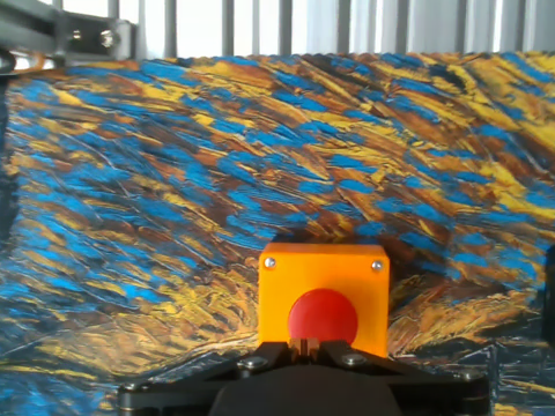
[request] What's the depth to pixel (433,301), in centimeters? Return JSON.
[reply] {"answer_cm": 36.7}
[request] What is the true 3D distance from pixel (549,65) to pixel (153,331), in centimeters? Return JSON.
[reply] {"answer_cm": 33.4}
[request] From this vantage point, how far off is pixel (153,331), in centimeters? Return JSON.
[reply] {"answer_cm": 39.1}
[request] How far is pixel (350,176) to pixel (535,384), in centimeters? Return JSON.
[reply] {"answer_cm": 20.0}
[request] Pixel (350,176) is how far from the camera, in centimeters? Return JSON.
[reply] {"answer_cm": 36.2}
